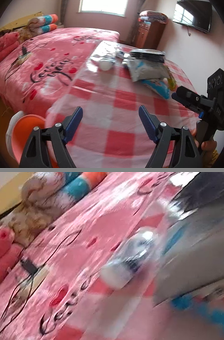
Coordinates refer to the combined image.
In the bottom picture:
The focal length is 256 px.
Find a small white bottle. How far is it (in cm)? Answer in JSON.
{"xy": [124, 266], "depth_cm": 30.2}
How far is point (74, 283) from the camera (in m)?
0.733
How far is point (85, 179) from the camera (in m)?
1.989
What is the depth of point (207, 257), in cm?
17.8
